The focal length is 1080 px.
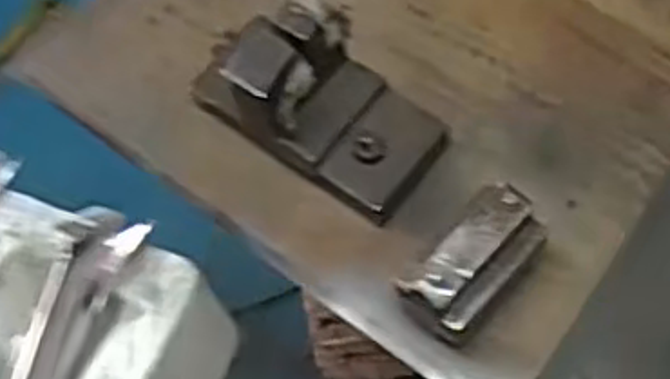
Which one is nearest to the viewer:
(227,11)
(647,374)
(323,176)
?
(647,374)

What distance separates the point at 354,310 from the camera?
54.8 cm

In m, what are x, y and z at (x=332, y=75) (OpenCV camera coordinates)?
(-0.001, -0.059, 0.574)

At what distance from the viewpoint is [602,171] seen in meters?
0.564

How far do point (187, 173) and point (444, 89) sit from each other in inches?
5.74

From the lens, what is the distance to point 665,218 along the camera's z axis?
54.5 cm

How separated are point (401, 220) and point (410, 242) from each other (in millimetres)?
13

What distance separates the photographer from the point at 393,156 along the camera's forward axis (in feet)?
1.858

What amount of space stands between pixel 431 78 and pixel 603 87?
0.096 meters

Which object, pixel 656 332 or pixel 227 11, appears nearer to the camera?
pixel 656 332

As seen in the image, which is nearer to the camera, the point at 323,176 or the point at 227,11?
the point at 323,176

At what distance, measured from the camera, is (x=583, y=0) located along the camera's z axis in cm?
62.6

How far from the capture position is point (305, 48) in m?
0.546

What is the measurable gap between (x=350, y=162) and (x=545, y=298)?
12.3 centimetres

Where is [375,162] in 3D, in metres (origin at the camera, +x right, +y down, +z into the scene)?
(0.022, -0.014, 0.565)

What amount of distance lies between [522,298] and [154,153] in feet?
0.706

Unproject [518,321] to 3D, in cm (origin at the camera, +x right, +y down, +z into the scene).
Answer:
(9.2, 6.6, 53.2)

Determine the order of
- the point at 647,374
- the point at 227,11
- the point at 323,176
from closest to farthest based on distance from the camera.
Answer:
the point at 647,374
the point at 323,176
the point at 227,11

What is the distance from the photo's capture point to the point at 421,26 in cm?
61.8

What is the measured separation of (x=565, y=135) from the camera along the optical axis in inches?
22.82

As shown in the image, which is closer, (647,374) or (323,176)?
(647,374)

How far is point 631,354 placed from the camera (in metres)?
0.514

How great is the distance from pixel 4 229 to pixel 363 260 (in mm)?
175
